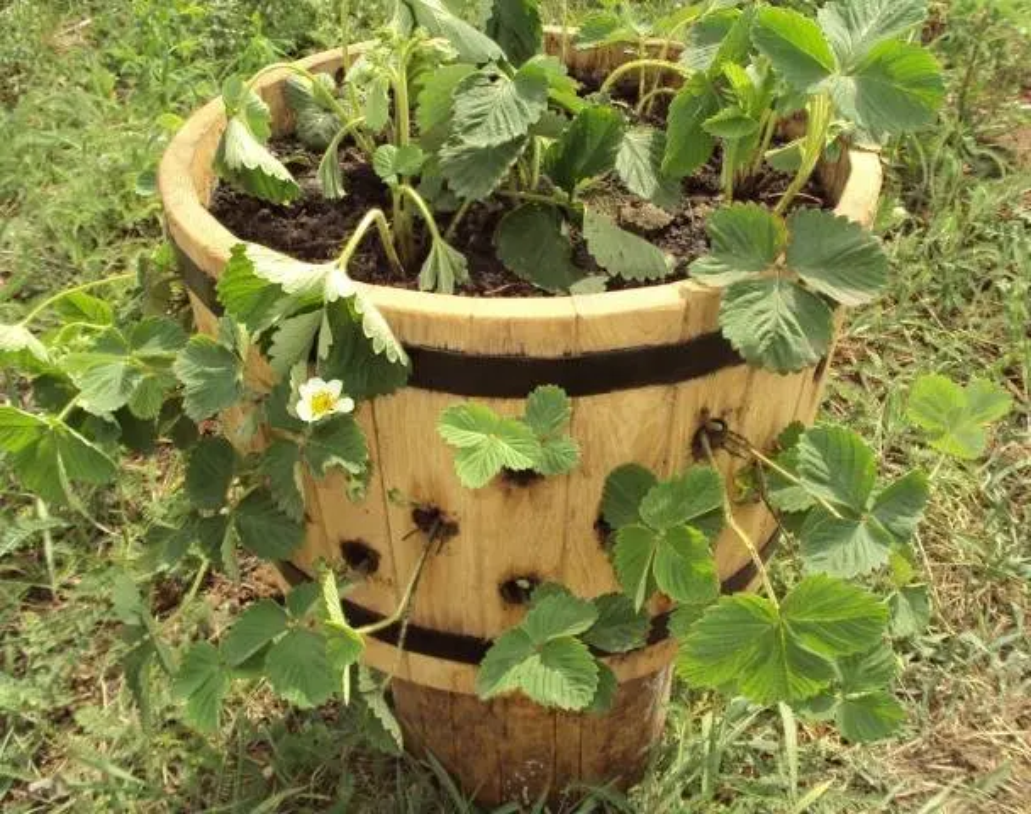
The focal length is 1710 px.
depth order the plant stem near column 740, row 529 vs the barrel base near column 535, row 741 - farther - The barrel base.
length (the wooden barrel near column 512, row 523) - 532 millimetres.
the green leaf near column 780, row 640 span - 137 millimetres.
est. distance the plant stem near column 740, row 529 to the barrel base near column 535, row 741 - 351 millimetres.
